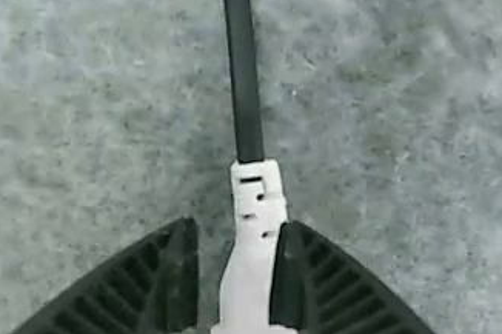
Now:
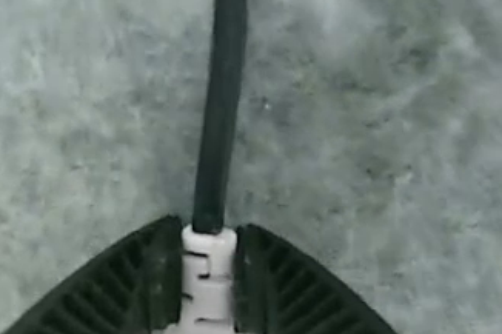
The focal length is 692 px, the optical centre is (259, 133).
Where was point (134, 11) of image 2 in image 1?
[190, 11]
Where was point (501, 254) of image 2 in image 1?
[481, 225]
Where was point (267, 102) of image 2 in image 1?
[293, 88]
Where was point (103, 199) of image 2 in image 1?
[157, 170]
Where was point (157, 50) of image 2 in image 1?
[207, 43]
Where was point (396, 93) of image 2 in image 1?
[392, 82]
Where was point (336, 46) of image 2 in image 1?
[344, 44]
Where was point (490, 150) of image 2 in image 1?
[468, 134]
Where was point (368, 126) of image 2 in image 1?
[373, 111]
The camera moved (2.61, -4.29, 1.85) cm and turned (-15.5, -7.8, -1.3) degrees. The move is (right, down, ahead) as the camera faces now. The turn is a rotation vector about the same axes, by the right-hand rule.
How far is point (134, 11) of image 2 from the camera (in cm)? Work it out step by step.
In image 1: (190, 11)
Lens distortion: small
With the camera's turn undone = (190, 11) rotated by (15.5, 7.8, 1.3) degrees = (288, -197)
Shift in y = -197 - 11 = -208 px
Pixels from centre = -197 - 133 = -330 px
Depth = (focal length * move down - pixels from centre * move ahead) / shift = (692 * (-4.29) - (-330) * 1.85) / (-208) = (-2968.68 - (-610.5)) / (-208) = -2358.18 / (-208) = 11.3 cm
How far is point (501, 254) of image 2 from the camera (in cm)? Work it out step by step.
In image 1: (481, 225)
Lens distortion: small
With the camera's turn undone = (481, 225) rotated by (15.5, 7.8, 1.3) degrees = (591, 43)
Shift in y = 43 - 254 = -211 px
Pixels from centre = 43 - 133 = -90 px
Depth = (focal length * move down - pixels from centre * move ahead) / shift = (692 * (-4.29) - (-90) * 1.85) / (-211) = (-2968.68 - (-166.5)) / (-211) = -2802.18 / (-211) = 13.3 cm
